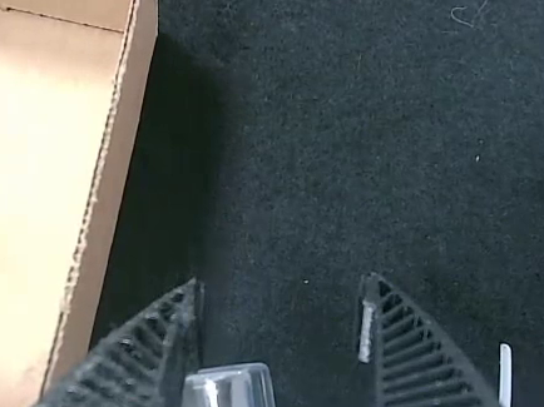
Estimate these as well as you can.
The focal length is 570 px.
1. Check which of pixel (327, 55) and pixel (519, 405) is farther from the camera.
Pixel (327, 55)
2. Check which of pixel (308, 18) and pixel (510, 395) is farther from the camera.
Pixel (308, 18)
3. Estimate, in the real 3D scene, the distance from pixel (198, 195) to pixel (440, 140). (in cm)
9 cm
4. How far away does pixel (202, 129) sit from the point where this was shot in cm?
20 cm
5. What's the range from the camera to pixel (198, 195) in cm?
19 cm
